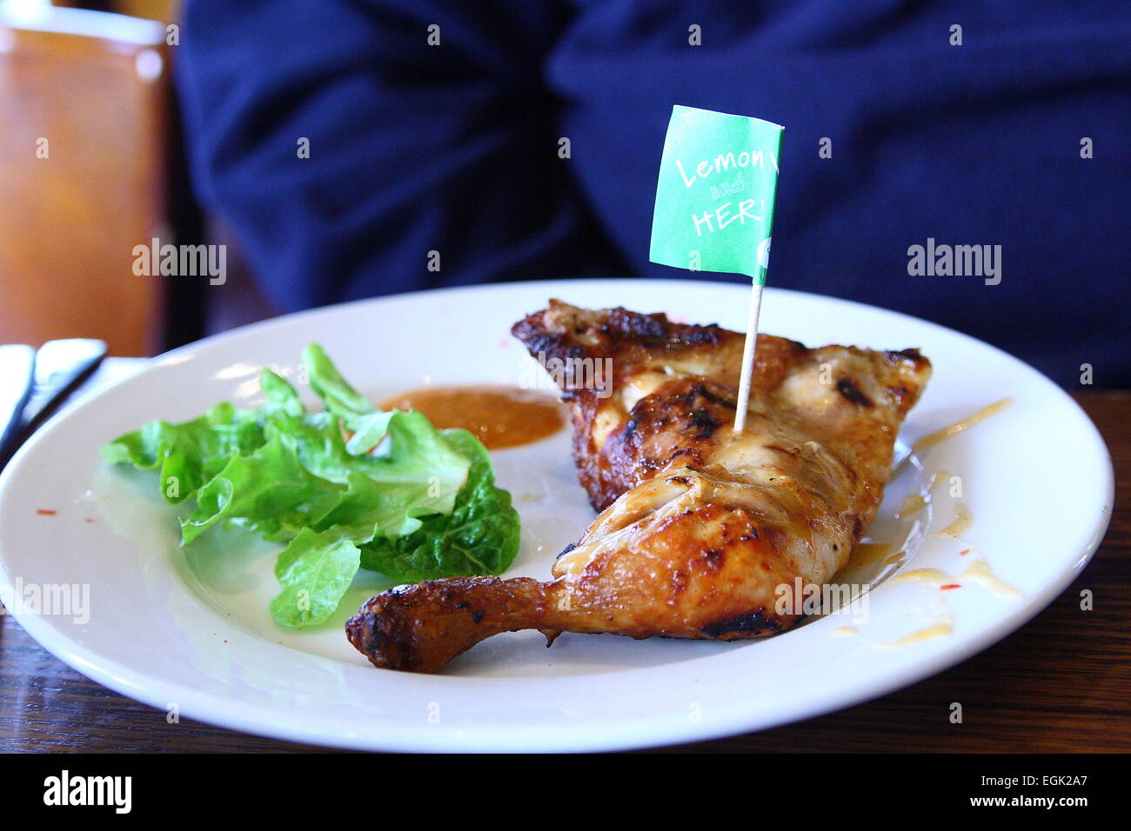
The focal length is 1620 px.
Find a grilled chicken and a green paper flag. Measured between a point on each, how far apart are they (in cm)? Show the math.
Grilled chicken: at (681, 491), depth ≈ 35.8 cm
Green paper flag: at (716, 192), depth ≈ 39.1 cm
Gap across the image ≈ 7.1 cm
Depth gap = 39.1 − 35.8 = 3.3 cm
Distance = √(gap across the image² + depth gap²) = √(7.1² + 3.3²) = 7.8 cm
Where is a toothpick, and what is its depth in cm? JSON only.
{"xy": [749, 355], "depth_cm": 39.4}
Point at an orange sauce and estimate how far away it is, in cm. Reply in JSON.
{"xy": [487, 412], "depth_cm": 48.9}
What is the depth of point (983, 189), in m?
0.521
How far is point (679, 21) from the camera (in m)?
0.555
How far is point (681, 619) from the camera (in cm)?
34.1
